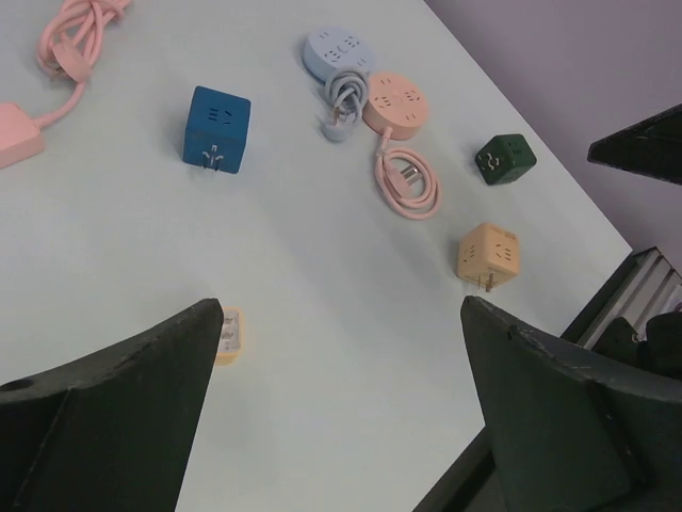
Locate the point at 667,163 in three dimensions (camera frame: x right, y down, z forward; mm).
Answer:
(200, -59, 255)

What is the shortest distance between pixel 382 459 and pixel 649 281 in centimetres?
56.8

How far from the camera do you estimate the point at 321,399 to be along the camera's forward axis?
399 mm

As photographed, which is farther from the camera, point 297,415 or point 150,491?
point 297,415

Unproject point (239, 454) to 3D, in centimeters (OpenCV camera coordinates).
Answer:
(-9.0, 16.7, 35.3)

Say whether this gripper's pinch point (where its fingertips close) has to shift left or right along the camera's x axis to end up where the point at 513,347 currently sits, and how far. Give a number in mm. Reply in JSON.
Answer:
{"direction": "right", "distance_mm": 44}

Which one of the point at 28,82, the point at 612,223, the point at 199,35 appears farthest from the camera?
the point at 612,223

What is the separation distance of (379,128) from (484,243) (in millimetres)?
214

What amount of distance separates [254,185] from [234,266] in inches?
4.06

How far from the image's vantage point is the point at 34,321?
0.336m

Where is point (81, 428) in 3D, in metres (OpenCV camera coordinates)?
(-0.046, 0.029, 0.072)

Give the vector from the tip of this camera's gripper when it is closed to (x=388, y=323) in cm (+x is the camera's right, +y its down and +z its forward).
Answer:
(5.0, 5.3, 31.2)

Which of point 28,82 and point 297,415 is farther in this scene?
point 28,82

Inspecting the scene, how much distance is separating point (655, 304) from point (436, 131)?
44.9cm

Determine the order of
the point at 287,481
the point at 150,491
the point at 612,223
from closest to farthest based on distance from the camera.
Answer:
1. the point at 150,491
2. the point at 287,481
3. the point at 612,223

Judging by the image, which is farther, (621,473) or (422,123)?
(422,123)

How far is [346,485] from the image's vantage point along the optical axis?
1.231 ft

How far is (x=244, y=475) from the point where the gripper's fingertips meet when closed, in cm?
27.1

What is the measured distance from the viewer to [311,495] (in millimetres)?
361

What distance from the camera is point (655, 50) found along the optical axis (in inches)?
23.80

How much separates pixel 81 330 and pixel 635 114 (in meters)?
0.807

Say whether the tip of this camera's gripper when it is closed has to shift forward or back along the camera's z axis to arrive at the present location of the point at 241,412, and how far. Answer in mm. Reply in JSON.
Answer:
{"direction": "forward", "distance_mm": 218}

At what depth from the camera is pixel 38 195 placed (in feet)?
1.238

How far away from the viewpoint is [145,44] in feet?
1.611

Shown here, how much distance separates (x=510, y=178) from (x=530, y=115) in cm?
22.2

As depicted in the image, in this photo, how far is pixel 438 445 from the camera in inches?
16.72

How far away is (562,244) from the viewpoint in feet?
2.090
